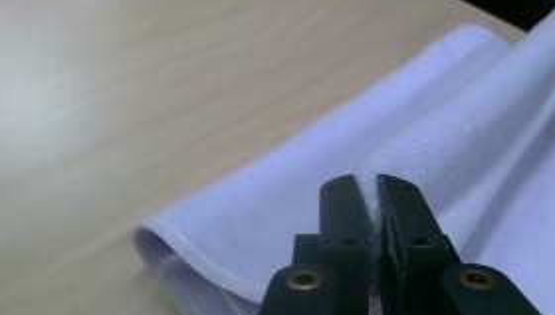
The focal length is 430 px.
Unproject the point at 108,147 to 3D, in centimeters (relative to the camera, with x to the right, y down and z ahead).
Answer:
(-10.8, -0.6, 29.2)

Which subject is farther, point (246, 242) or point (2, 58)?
point (2, 58)

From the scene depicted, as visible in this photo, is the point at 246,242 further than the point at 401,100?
No

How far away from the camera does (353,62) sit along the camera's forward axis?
0.425 m

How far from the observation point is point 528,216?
11.72 inches

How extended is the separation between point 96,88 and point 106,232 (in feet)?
0.438

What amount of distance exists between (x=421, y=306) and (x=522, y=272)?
231 mm

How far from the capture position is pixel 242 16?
0.452 meters

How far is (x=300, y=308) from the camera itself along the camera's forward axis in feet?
0.210

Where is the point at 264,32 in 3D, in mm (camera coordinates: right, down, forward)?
(-11, -123, 437)

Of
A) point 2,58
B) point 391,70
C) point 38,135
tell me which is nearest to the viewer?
point 38,135

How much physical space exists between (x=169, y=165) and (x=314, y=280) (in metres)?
0.230

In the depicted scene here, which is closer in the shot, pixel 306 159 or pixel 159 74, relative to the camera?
pixel 306 159

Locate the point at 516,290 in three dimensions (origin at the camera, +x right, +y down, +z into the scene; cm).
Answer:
(3.8, 2.1, 6.3)

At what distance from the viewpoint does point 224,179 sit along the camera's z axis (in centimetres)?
26.5

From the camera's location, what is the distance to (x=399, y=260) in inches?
3.02

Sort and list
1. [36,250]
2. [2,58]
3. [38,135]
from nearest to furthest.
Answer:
1. [36,250]
2. [38,135]
3. [2,58]

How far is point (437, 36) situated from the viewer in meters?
0.506

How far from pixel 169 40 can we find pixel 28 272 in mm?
237

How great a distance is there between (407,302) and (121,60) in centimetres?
33.9

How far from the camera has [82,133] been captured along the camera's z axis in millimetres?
298

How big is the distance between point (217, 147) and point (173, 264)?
4.15 inches

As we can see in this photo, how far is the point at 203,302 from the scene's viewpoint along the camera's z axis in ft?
0.703
